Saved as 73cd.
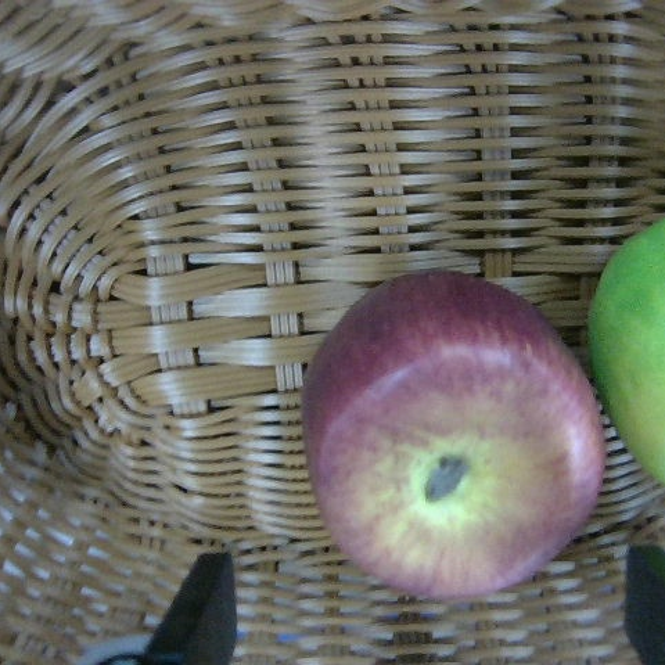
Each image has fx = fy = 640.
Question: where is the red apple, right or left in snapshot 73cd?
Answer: Right.

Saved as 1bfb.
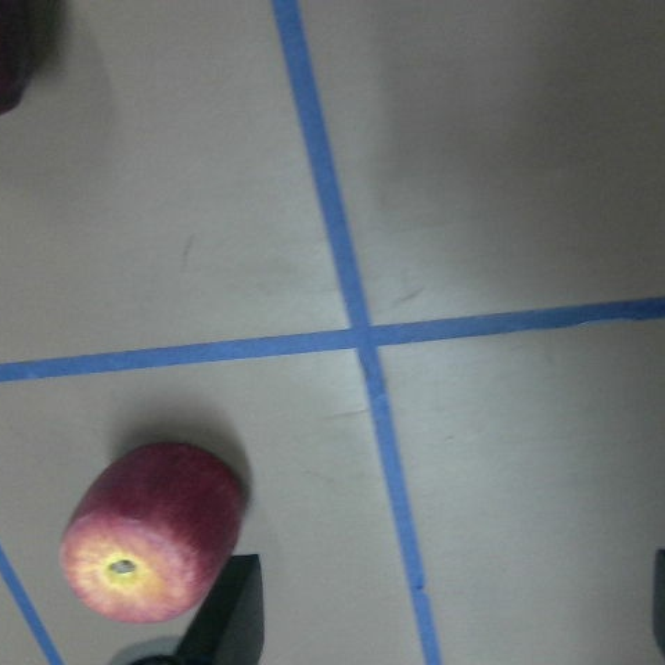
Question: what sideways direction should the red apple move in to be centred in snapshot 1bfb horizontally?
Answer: Right.

